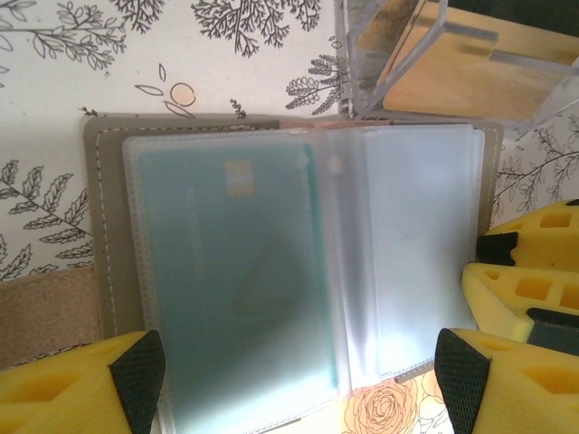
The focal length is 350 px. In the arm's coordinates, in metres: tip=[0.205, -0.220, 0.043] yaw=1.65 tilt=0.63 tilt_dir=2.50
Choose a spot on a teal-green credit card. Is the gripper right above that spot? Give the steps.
Teal-green credit card: pixel (227, 299)
Going straight down, the gripper lands at: (271, 326)
Error right in the image ≈ -0.014 m
Error up in the image ≈ 0.009 m
Image right, in the arm's axes = (cos(yaw), sin(yaw)) = (cos(1.65), sin(1.65)) = (-0.079, 0.997)
Image up, in the arm's axes = (-sin(yaw), cos(yaw)) = (-0.997, -0.079)
Move = error right * image right + error up * image up = -0.014 * (-0.079, 0.997) + 0.009 * (-0.997, -0.079) = (-0.008, -0.015) m
Goal = tip + move = (0.205, -0.220) + (-0.008, -0.015) = (0.197, -0.235) m
Length of the move = sqrt((-0.008)^2 + (-0.015)^2) = 0.017 m
Lined up (within 0.02 m)? 0.017 < 0.02, so yes
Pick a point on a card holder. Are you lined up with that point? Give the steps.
Card holder: pixel (109, 227)
Going straight down, the gripper lands at: (271, 326)
Error right in the image ≈ -0.047 m
Error up in the image ≈ 0.032 m
Image right, in the arm's axes = (cos(yaw), sin(yaw)) = (cos(1.65), sin(1.65)) = (-0.079, 0.997)
Image up, in the arm's axes = (-sin(yaw), cos(yaw)) = (-0.997, -0.079)
Move = error right * image right + error up * image up = -0.047 * (-0.079, 0.997) + 0.032 * (-0.997, -0.079) = (-0.028, -0.049) m
Goal = tip + move = (0.205, -0.220) + (-0.028, -0.049) = (0.177, -0.269) m
Length of the move = sqrt((-0.028)^2 + (-0.049)^2) = 0.056 m
Lined up (within 0.02 m)? 0.056 >= 0.02, so no
